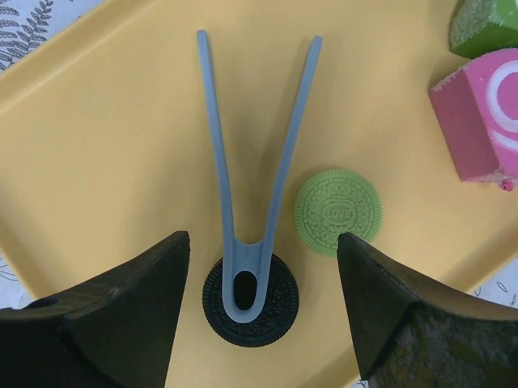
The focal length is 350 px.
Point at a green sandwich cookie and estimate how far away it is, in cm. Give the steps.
Pixel: (337, 212)
Endpoints: (296, 227), (376, 194)
Size in pixels = √((376 - 296)² + (227 - 194)²) = 87 px
Real size ≈ 4.3 cm
Distance from the camera = focal length · real size / size in pixels = 350 · 4.3 / 87 = 17.3 cm
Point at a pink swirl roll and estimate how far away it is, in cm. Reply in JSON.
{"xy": [513, 121], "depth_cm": 14.8}
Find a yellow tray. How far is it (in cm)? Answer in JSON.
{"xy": [80, 145], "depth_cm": 17.8}
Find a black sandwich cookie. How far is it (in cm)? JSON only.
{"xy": [281, 305], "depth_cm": 16.5}
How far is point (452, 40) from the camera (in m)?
0.180
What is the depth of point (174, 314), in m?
0.125
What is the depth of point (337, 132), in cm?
18.1
